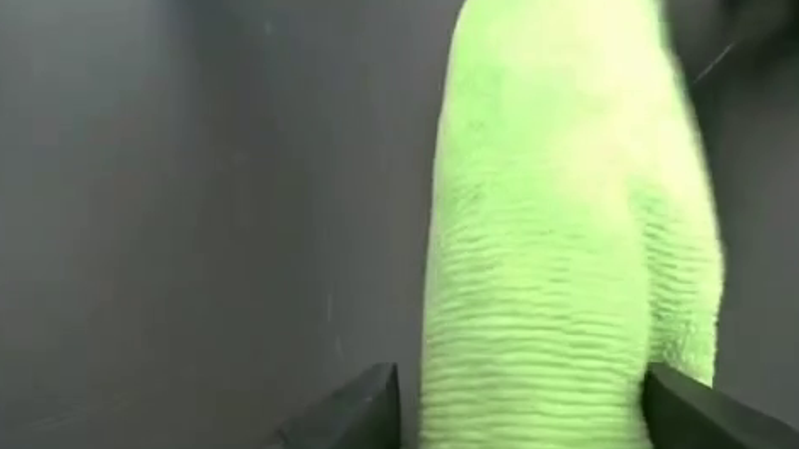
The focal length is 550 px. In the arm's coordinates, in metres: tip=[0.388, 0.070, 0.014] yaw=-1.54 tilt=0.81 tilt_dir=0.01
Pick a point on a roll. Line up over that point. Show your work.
Roll: pixel (553, 288)
Spot straight below the gripper: (524, 383)
Gap right in the image ≈ 0.004 m
Gap up in the image ≈ 0.013 m
Image right, in the arm's axes = (cos(yaw), sin(yaw)) = (cos(-1.54), sin(-1.54)) = (0.031, -1.000)
Image up, in the arm's axes = (-sin(yaw), cos(yaw)) = (1.000, 0.031)
Move = gap right × image right + gap up × image up = 0.004 × (0.031, -1.000) + 0.013 × (1.000, 0.031) = (0.013, -0.004) m
Target = tip + move = (0.388, 0.070) + (0.013, -0.004) = (0.401, 0.066) m
Distance to move = √(0.013² + (-0.004)²) = 0.014 m
Lined up before the move (within 0.02 m)? 0.014 < 0.02, so yes
